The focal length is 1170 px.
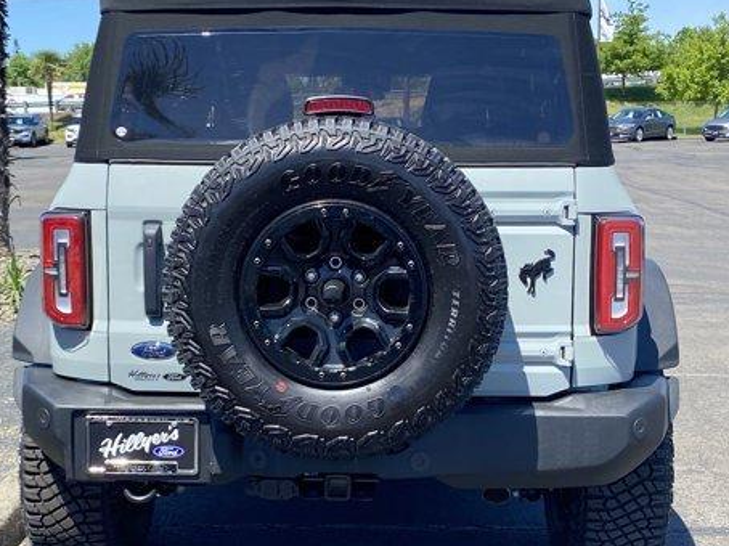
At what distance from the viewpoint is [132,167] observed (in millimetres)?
3710

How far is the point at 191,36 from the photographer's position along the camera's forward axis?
389 cm

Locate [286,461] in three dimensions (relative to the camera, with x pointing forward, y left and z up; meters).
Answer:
(3.56, 0.24, -0.57)

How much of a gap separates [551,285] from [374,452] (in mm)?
814

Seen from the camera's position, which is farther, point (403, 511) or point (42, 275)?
point (403, 511)

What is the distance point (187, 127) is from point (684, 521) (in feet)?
9.15

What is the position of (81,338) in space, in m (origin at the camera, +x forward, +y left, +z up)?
(3.74, 0.91, -0.21)

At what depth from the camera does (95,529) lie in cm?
409

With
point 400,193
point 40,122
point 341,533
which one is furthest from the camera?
point 40,122

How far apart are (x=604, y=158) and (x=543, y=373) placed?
73 centimetres

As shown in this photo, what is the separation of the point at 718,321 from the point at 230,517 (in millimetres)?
5802

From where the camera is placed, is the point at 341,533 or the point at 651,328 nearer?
the point at 651,328

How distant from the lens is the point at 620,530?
4078mm

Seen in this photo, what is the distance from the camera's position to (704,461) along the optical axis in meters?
5.90

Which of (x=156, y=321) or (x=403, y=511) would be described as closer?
(x=156, y=321)

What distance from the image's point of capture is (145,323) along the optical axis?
3708 mm

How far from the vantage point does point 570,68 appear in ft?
12.7

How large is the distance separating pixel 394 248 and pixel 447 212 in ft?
0.59

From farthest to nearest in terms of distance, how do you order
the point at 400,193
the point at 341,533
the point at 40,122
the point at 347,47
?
the point at 40,122
the point at 341,533
the point at 347,47
the point at 400,193

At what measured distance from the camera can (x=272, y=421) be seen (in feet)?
10.9

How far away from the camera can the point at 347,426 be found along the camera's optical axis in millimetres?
3295

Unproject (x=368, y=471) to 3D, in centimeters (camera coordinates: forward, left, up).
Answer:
(355, -1, -60)

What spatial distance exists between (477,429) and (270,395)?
69 cm
